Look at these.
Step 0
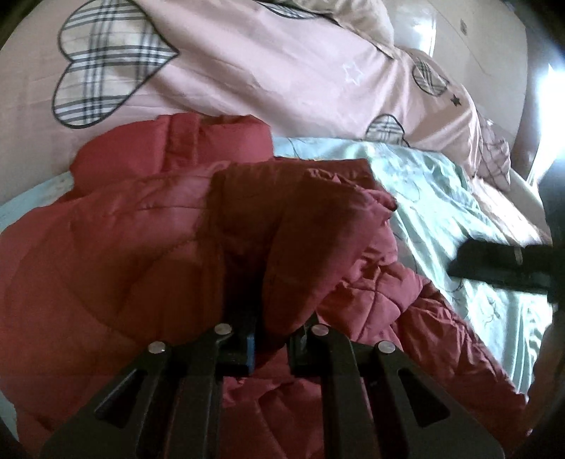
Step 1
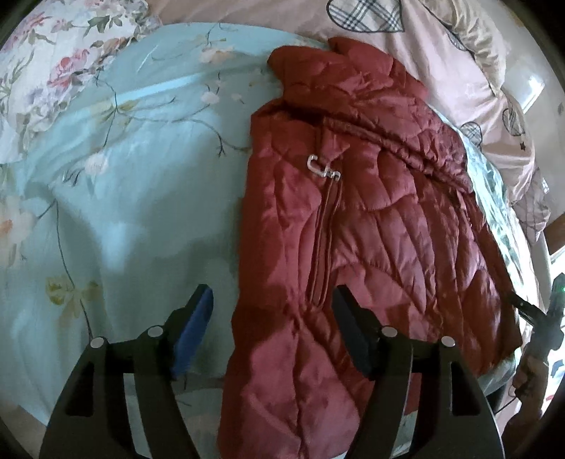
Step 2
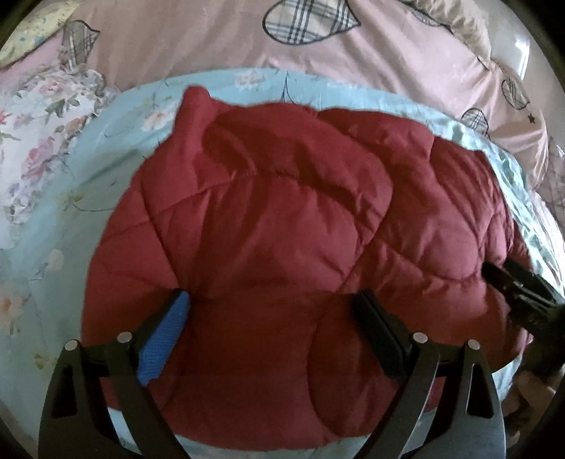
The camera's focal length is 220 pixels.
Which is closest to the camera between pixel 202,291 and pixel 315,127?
pixel 202,291
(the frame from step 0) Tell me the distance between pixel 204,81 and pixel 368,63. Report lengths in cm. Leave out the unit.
36.9
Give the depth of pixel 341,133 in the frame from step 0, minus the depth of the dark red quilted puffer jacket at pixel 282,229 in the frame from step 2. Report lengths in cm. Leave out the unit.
30.7
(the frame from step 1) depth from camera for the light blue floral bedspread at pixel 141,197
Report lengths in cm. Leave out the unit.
17.3
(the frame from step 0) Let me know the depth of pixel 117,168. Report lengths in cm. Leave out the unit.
19.4
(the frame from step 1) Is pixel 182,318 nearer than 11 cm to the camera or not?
Yep.
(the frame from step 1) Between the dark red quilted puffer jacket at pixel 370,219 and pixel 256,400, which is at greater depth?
dark red quilted puffer jacket at pixel 370,219
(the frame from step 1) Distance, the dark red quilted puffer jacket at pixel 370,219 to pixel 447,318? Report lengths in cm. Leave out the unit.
16.5
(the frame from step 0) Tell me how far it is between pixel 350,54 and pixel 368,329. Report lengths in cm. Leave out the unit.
48.5
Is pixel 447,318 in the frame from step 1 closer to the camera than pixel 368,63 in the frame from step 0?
Yep.
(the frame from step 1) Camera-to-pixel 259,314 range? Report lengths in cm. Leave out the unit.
11.4
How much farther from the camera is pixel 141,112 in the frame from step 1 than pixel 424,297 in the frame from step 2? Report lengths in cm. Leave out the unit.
12.4
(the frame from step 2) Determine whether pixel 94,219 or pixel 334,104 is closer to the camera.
pixel 94,219
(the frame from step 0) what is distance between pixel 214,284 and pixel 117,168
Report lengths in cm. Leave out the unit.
19.4
